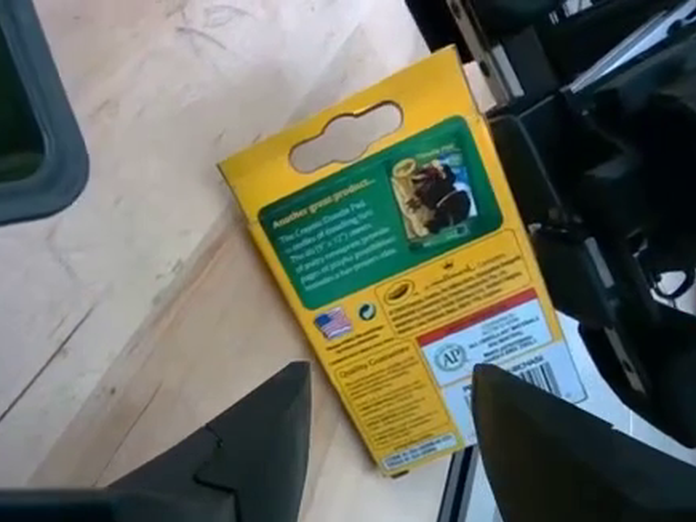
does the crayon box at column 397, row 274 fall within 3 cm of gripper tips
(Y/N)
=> N.
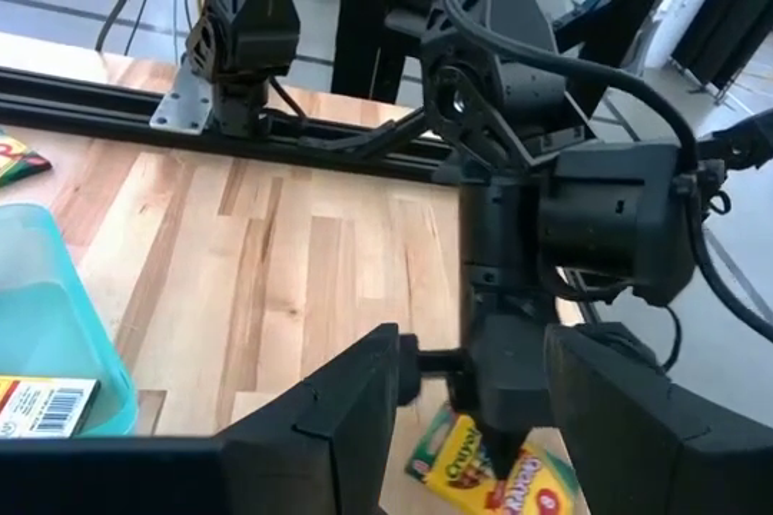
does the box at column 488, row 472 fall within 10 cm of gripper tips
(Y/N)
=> N.
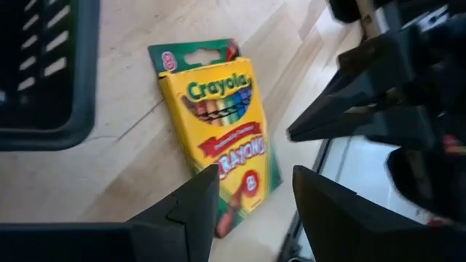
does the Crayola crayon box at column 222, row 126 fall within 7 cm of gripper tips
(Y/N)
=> Y.
